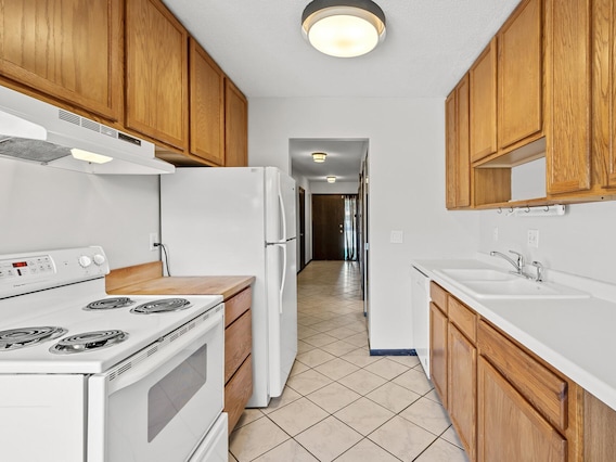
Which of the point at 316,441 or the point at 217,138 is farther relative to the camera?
the point at 217,138

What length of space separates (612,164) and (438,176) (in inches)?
76.4

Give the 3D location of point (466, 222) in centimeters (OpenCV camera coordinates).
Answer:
(145, -7, 295)

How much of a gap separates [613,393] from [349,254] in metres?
9.42

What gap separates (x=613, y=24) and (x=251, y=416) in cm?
257

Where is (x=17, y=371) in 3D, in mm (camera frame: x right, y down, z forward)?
(-740, 359, 876)

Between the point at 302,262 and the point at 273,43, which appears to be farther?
the point at 302,262

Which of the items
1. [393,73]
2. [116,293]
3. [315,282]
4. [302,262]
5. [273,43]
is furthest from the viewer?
[302,262]

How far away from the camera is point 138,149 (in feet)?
4.73

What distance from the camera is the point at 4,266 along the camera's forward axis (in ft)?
4.05

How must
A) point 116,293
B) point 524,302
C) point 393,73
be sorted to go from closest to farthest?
point 524,302 → point 116,293 → point 393,73

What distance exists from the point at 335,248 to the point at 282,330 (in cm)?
785

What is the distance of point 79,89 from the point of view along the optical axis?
124cm

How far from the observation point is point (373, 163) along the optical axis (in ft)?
9.88

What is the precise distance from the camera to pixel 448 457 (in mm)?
1708

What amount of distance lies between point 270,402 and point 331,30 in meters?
2.32

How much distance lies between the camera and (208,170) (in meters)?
2.20

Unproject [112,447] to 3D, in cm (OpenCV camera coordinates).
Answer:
(-52, 58, 90)

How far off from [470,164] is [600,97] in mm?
1278

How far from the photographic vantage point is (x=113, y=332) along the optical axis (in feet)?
3.63

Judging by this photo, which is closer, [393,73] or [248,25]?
[248,25]

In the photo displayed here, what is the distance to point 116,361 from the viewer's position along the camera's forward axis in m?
0.93

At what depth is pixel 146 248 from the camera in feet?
6.95
